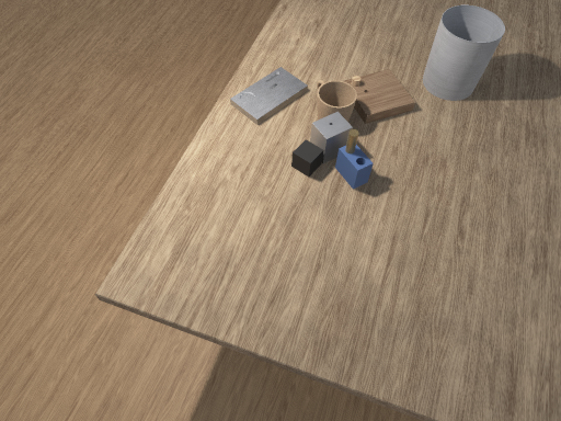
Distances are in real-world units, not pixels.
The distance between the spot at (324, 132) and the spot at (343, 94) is 15.8 centimeters.
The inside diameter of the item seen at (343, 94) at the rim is 8.0 centimeters.
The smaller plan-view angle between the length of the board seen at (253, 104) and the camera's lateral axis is 44 degrees.
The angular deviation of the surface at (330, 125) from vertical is 90 degrees.
